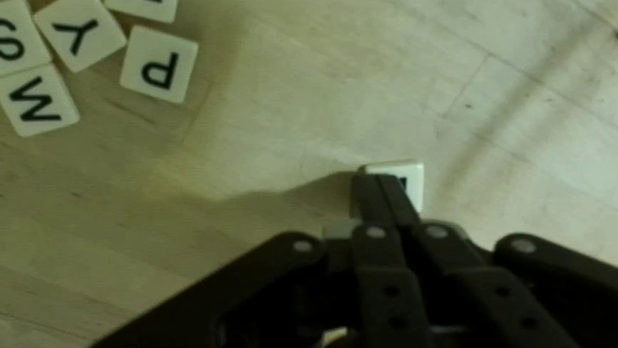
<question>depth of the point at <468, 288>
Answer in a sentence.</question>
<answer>Along the camera's viewing axis, the point at <468, 288> is 4.0 inches out.</answer>
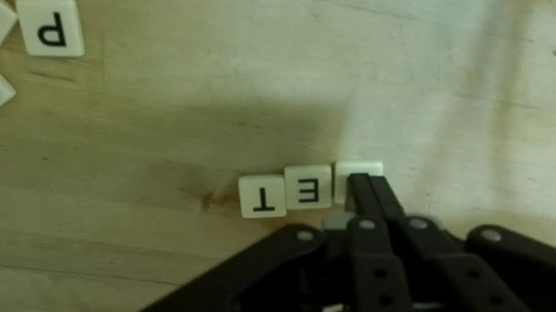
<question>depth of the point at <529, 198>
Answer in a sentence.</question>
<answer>Along the camera's viewing axis, the point at <529, 198> is 7.3 inches out.</answer>
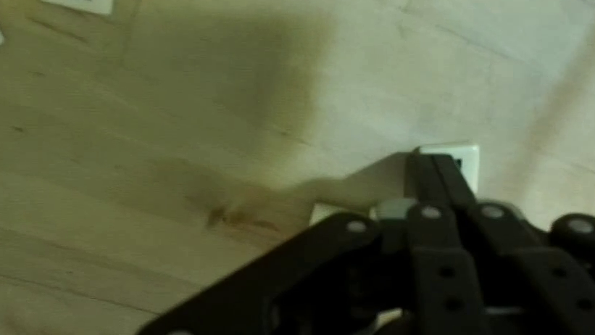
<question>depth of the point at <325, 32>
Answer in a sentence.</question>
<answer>Along the camera's viewing axis, the point at <325, 32> is 5.9 inches out.</answer>
